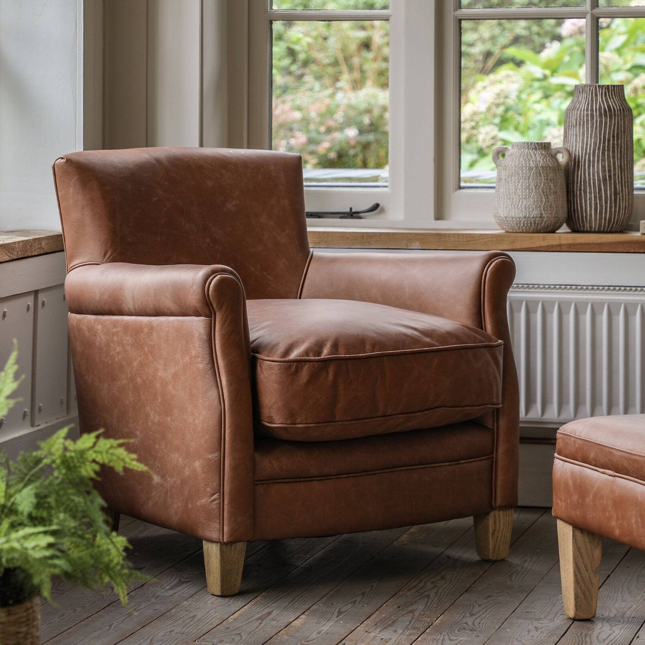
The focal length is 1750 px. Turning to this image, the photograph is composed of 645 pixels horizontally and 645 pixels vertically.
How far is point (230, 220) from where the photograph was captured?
4.40m

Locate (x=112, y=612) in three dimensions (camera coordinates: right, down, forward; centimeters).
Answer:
(-40, 55, 333)

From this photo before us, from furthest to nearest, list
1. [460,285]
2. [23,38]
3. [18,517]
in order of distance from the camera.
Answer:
[23,38] → [460,285] → [18,517]

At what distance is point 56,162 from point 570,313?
1.61 meters

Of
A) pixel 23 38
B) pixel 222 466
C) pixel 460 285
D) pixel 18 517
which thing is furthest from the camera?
pixel 23 38

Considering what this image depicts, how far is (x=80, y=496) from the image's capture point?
63.1 inches

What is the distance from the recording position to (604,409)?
4801mm

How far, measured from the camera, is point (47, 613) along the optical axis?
332cm

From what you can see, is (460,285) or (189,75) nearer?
(460,285)

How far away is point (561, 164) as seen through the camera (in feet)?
16.0

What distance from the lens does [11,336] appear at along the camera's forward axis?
4.20 metres

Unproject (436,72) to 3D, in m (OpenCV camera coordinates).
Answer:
(0.35, -0.77, 5.41)

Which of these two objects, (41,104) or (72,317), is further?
(41,104)

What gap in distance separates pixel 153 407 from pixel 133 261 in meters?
0.61

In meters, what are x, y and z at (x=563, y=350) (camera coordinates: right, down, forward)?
(0.67, 0.08, 4.86)

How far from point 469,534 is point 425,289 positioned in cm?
66

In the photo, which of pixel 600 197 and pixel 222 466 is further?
pixel 600 197

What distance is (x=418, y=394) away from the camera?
136 inches

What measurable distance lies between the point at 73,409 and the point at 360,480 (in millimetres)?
1579

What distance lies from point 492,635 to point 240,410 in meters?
0.62

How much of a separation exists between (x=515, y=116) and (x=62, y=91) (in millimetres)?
1485

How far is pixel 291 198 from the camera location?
4629mm

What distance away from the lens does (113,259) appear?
12.8 ft
